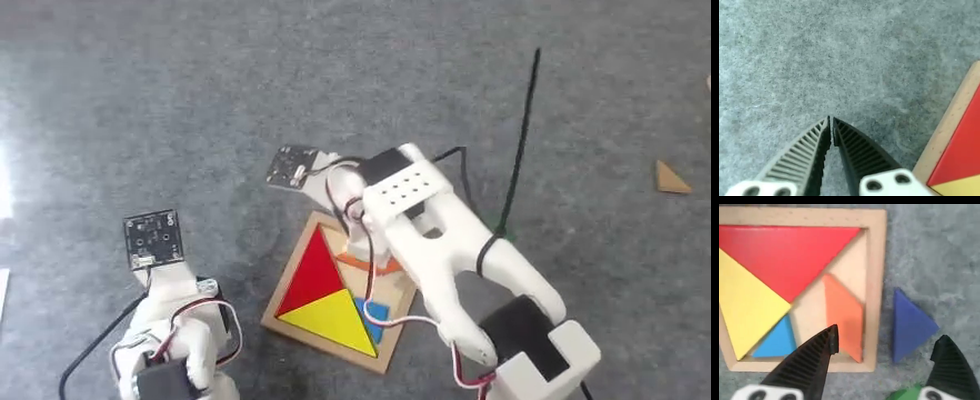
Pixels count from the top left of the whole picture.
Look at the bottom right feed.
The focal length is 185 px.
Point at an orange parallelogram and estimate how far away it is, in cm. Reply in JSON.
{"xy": [843, 322], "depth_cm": 14.6}
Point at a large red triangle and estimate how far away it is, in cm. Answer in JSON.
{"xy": [788, 256], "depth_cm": 12.4}
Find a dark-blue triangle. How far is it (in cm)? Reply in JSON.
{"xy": [909, 325], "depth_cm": 14.7}
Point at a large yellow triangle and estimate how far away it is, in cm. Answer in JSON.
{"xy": [748, 302], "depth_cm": 13.7}
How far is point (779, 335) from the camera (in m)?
0.151
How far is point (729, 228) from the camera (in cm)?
11.6
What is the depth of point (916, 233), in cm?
12.6
